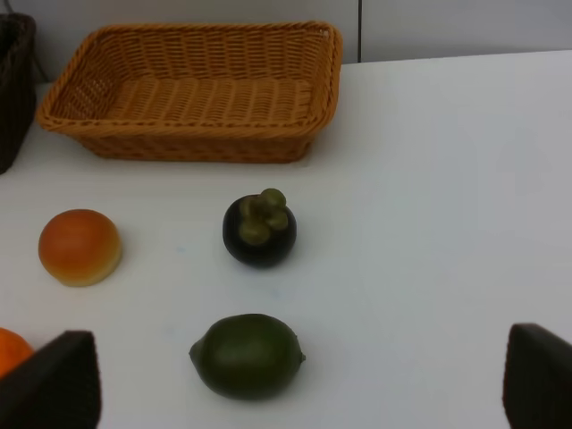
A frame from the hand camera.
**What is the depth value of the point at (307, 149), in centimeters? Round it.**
Roughly 55 centimeters.

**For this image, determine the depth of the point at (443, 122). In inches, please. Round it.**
Approximately 23 inches.

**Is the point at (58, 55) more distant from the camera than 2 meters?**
No

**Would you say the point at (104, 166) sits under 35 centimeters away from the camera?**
No

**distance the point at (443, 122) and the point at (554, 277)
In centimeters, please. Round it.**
approx 21 centimeters

